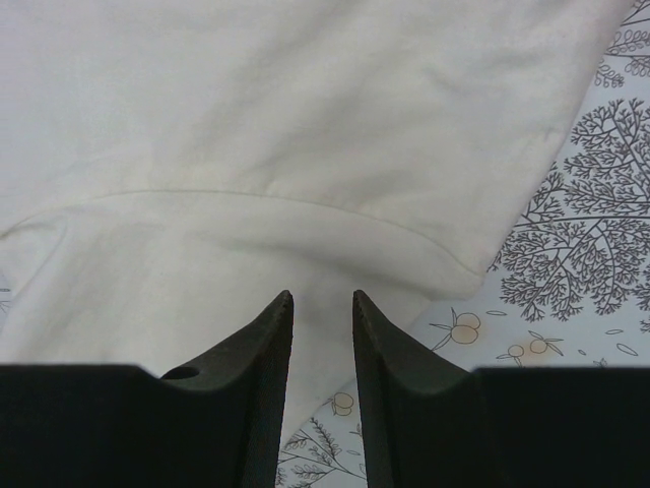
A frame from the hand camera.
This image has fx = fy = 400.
L/R of the cloth at (210, 155) w.r.t. gripper: Left
the cloth at (210, 155) depth value: 16.4 centimeters
